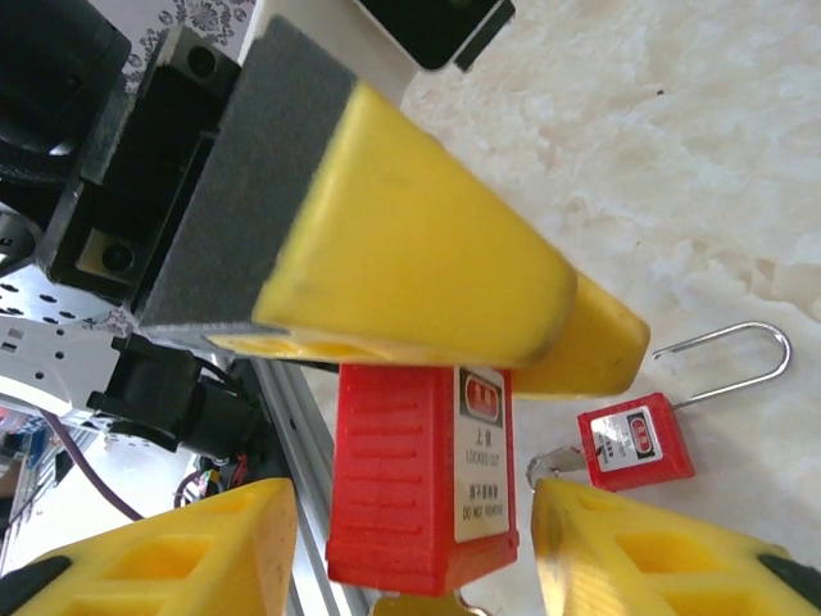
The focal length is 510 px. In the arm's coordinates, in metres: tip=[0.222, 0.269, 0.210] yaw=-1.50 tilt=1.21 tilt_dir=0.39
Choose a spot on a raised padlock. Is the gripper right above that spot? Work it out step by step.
Raised padlock: at (421, 474)
Where the gripper would land: (414, 504)
Offset right in the picture ≈ 0.015 m
Offset up in the picture ≈ -0.002 m
Picture right, in the arm's axes = (cos(yaw), sin(yaw)) = (cos(-1.50), sin(-1.50)) = (0.071, -0.997)
Picture up, in the arm's axes = (-sin(yaw), cos(yaw)) = (0.997, 0.071)
Move = offset right × picture right + offset up × picture up = 0.015 × (0.071, -0.997) + (-0.002) × (0.997, 0.071) = (-0.001, -0.015) m
Target = tip + move = (0.222, 0.269) + (-0.001, -0.015) = (0.221, 0.254) m
Distance to move = √((-0.001)² + (-0.015)²) = 0.015 m
Lined up (within 0.02 m)? 0.015 < 0.02, so yes
